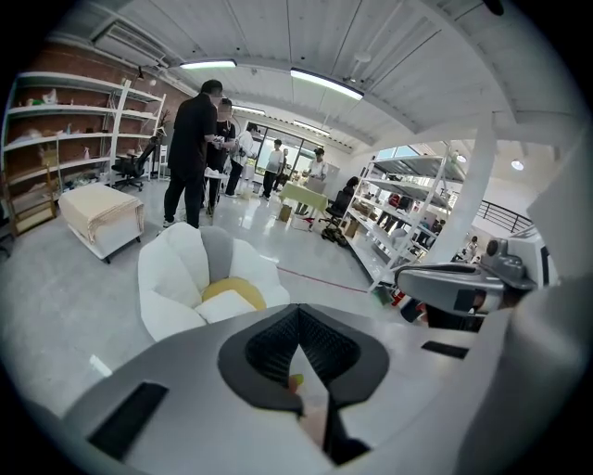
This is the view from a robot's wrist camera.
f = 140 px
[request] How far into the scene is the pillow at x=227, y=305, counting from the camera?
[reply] About 0.58 m
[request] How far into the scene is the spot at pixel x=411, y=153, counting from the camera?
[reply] About 5.25 m
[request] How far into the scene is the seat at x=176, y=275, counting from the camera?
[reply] About 0.47 m
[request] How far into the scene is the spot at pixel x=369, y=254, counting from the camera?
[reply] About 2.28 m
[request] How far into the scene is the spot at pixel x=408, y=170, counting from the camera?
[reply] About 1.97 m
